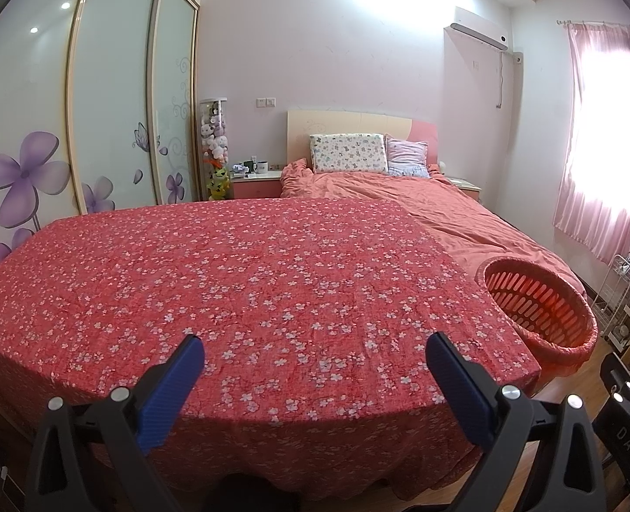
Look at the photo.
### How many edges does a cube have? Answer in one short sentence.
A cube has twelve edges.

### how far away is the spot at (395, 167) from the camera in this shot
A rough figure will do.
2.2 metres

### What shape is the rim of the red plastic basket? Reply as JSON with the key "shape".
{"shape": "round"}

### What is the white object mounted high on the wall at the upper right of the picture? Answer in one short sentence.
It is an air conditioner.

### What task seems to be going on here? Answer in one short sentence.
No clear task is under way, as the gripper is open and holding nothing.

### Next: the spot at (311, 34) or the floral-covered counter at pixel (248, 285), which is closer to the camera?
the floral-covered counter at pixel (248, 285)

